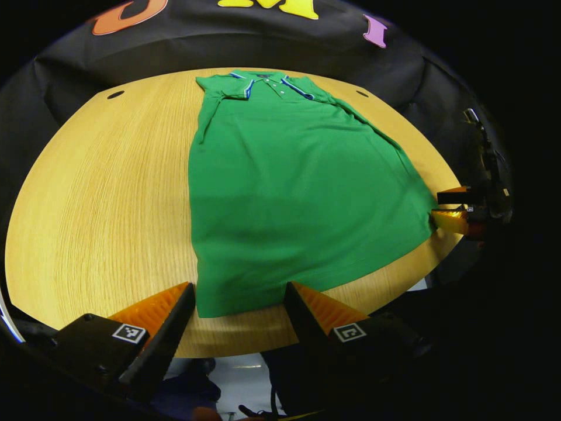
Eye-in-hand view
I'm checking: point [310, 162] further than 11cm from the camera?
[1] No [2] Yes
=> 2
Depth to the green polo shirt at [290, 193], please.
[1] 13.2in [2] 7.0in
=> 2
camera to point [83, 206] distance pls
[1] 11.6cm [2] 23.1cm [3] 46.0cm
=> 1
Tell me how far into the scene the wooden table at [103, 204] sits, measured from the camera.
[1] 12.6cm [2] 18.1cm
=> 1
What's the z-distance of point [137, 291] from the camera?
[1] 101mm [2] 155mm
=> 1
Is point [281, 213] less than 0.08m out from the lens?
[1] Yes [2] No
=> 2
